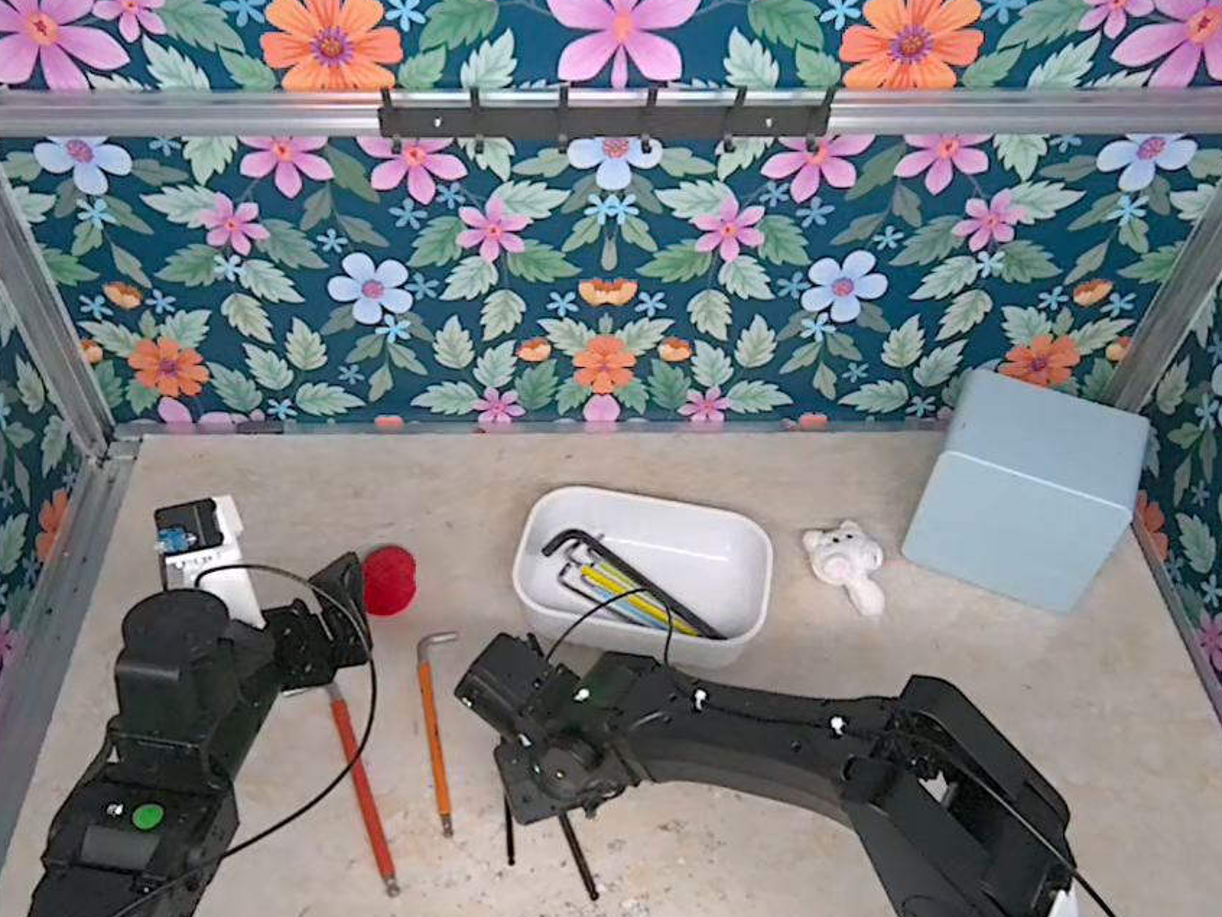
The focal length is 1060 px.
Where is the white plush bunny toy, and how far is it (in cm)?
(844, 558), 106.3 cm
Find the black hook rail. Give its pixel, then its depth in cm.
(471, 119), 93.9 cm
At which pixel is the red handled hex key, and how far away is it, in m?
(360, 770), 0.954 m
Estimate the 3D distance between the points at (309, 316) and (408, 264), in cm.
13.6
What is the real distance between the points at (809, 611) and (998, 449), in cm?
23.6
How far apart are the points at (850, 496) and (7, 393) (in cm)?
90.7
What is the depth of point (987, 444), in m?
1.00
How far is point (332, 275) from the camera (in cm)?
111.0
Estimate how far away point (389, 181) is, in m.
1.02
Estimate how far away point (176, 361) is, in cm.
119.3
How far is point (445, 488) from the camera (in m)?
1.18
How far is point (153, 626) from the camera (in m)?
0.58
